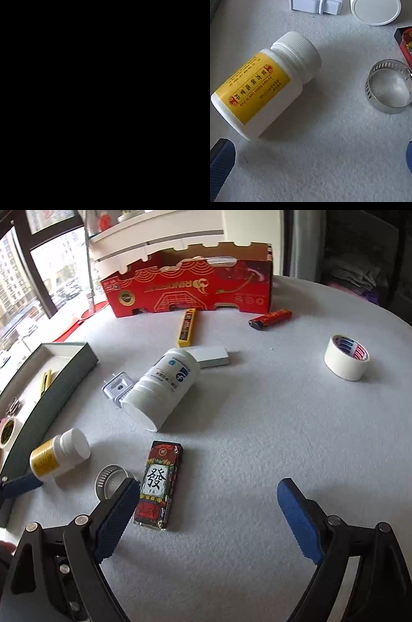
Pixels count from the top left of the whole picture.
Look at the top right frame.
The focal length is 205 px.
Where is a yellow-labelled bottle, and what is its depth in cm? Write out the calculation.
Position in the image: (265, 85)
Opposite edges: (248, 61), (291, 104)
Apparent size = sqrt((291 - 248)^2 + (104 - 61)^2) = 61 px
Physical size: about 3.2 cm
Depth = focal length * physical size / apparent size = 205 * 3.2 / 61 = 10.8 cm
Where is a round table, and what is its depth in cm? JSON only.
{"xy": [325, 188], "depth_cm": 10.6}
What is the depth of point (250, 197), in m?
0.10
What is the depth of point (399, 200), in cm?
10.1
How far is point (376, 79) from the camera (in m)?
0.14
